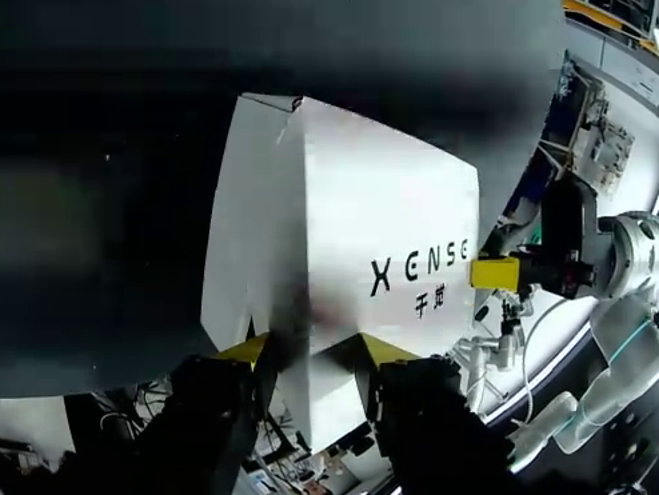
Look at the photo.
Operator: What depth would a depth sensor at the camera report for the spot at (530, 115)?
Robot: 376 mm
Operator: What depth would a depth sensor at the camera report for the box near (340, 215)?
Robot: 89 mm
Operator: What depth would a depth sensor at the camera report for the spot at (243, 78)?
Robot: 98 mm
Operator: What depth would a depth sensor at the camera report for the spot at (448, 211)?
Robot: 159 mm
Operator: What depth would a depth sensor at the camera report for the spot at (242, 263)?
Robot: 108 mm
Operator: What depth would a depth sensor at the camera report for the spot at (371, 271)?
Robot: 104 mm
